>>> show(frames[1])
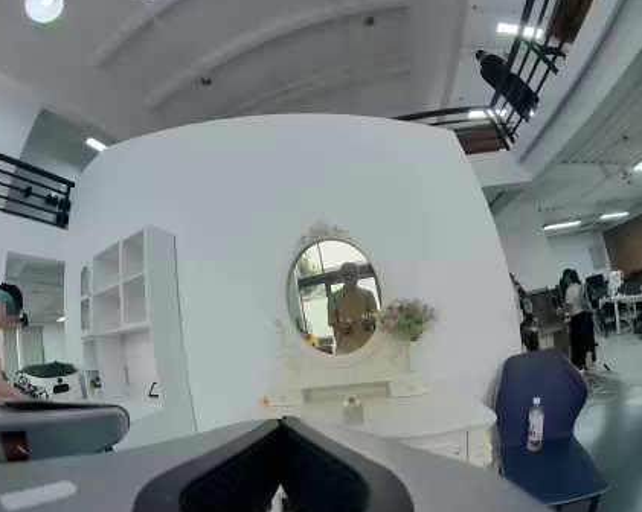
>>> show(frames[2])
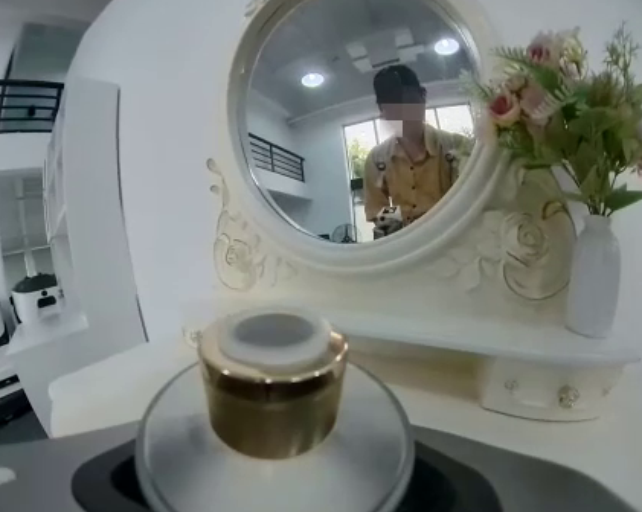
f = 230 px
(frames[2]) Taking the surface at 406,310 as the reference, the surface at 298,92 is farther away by 68 mm.
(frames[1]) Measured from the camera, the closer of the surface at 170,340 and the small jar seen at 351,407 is the small jar seen at 351,407.
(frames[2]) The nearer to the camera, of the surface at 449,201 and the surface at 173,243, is the surface at 449,201.
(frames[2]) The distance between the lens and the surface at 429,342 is 229 mm.
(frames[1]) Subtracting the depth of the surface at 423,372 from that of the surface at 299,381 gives 169 mm.
